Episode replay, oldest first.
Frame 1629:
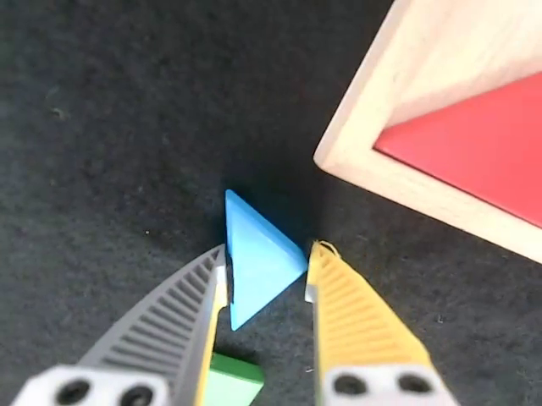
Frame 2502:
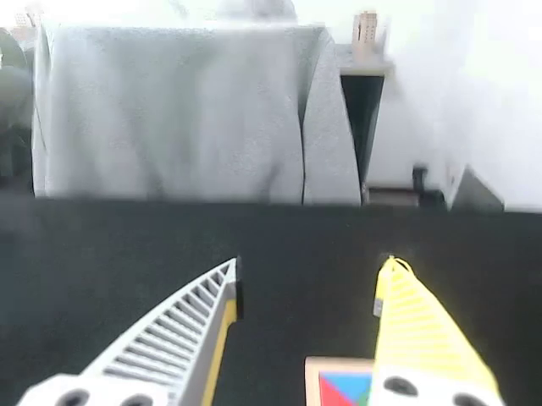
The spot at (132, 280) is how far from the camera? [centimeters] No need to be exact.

43 centimetres

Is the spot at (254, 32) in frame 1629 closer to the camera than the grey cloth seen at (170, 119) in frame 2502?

yes

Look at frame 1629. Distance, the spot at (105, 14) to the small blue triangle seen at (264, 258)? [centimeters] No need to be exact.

7 centimetres

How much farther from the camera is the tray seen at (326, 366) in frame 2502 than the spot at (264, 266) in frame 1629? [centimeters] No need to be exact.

22 centimetres

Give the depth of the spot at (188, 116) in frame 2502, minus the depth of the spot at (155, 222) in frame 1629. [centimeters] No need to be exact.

57 centimetres

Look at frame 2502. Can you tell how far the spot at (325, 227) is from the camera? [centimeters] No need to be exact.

51 centimetres

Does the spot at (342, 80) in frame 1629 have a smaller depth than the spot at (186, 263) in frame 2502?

yes

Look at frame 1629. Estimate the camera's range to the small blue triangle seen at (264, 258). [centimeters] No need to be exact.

11 centimetres

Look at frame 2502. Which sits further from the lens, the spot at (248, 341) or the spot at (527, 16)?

the spot at (527, 16)

